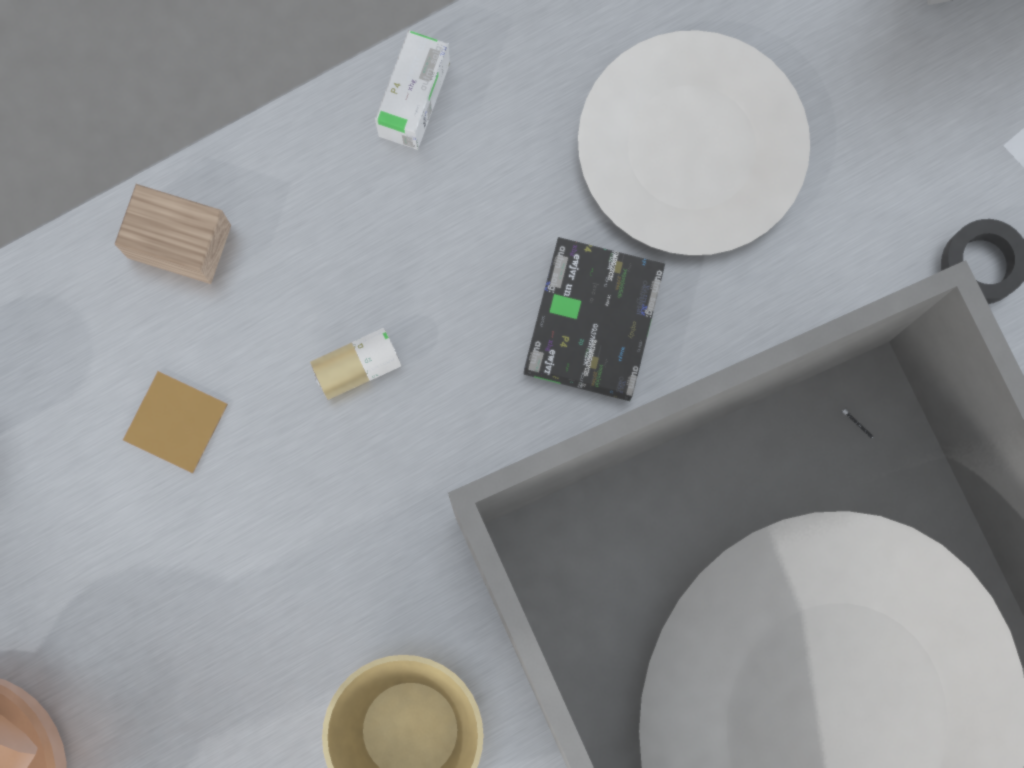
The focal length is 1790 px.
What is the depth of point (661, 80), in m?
1.129
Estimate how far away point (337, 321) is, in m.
1.112
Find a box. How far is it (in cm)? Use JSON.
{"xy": [413, 90], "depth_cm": 109.5}
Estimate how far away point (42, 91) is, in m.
2.108
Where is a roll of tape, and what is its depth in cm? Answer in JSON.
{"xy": [1002, 241], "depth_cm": 110.9}
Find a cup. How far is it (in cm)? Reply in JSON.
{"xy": [402, 718], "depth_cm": 107.1}
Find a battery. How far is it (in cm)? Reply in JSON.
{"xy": [355, 363], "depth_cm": 108.2}
